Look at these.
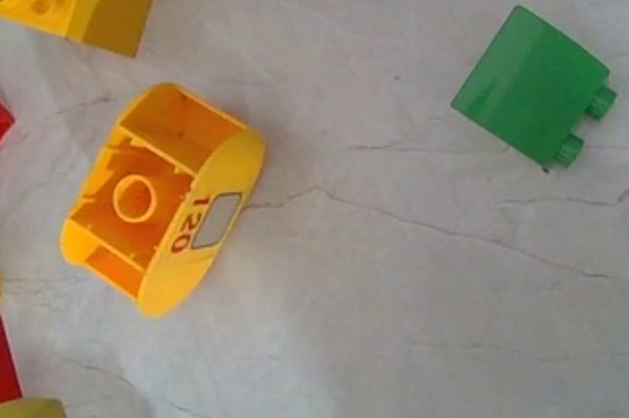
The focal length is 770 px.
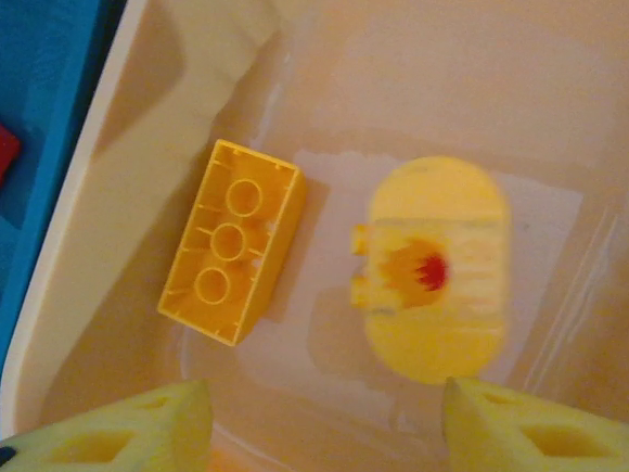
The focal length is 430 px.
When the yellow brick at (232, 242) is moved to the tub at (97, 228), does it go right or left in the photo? Left.
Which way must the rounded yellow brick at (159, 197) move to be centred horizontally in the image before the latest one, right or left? Right.
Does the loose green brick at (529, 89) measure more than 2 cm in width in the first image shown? Yes.
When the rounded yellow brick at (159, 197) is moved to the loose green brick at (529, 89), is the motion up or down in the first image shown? Up.
